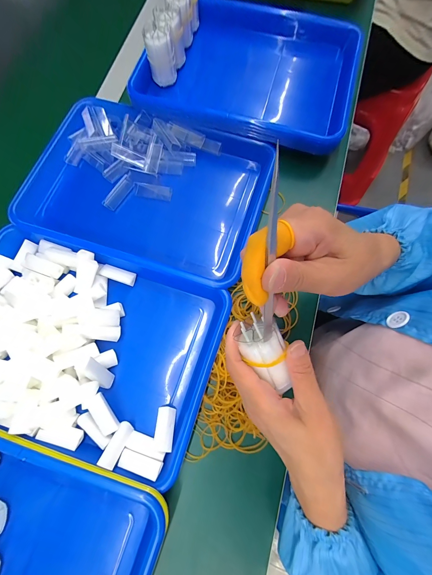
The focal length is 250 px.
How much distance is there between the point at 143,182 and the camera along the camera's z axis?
388mm

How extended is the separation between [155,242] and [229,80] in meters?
0.329

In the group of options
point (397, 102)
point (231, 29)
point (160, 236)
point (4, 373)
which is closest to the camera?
point (4, 373)

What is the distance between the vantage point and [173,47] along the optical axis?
420 millimetres

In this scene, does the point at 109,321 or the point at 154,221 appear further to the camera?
the point at 154,221

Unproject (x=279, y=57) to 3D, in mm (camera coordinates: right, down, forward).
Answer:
(110, -399, 473)

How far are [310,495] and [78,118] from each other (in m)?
0.564

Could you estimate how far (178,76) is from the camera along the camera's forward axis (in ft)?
1.513

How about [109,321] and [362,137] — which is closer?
[109,321]

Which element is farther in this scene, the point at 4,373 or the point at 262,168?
the point at 262,168

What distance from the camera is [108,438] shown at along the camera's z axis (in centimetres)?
26.3

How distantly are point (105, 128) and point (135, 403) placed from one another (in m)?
0.416

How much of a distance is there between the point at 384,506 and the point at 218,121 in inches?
18.87

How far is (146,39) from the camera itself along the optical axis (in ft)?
1.285

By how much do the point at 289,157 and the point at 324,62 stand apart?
205mm

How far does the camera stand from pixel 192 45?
0.477 meters

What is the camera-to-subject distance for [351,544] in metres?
0.181

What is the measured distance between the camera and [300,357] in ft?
0.645

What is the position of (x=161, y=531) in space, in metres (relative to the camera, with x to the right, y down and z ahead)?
(-0.053, 0.237, 0.220)

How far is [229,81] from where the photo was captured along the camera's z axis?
46.4 cm

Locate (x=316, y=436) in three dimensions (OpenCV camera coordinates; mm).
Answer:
(76, 115, 181)

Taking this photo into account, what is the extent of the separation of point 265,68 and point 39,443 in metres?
0.652

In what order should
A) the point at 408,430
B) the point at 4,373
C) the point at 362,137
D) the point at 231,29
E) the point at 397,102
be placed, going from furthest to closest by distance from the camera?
the point at 362,137 > the point at 397,102 > the point at 231,29 > the point at 4,373 > the point at 408,430
